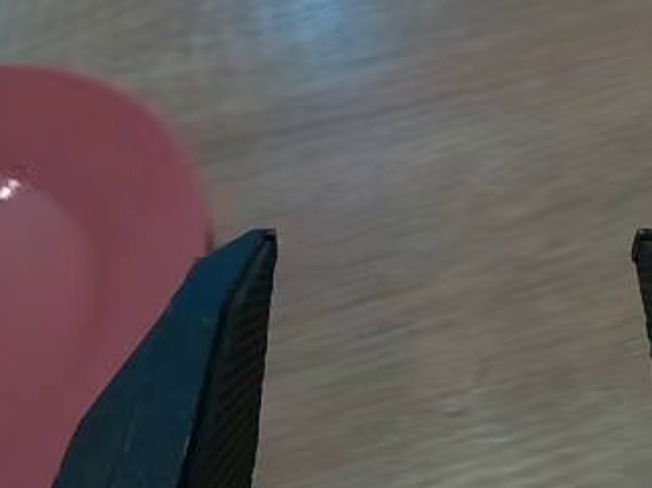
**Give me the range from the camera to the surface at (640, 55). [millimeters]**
247

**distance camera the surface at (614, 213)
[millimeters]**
210

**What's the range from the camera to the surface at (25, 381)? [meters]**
0.200

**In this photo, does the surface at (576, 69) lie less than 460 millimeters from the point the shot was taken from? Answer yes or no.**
Yes

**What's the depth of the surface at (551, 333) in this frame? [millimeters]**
193

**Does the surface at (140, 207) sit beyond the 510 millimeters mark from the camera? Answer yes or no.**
No

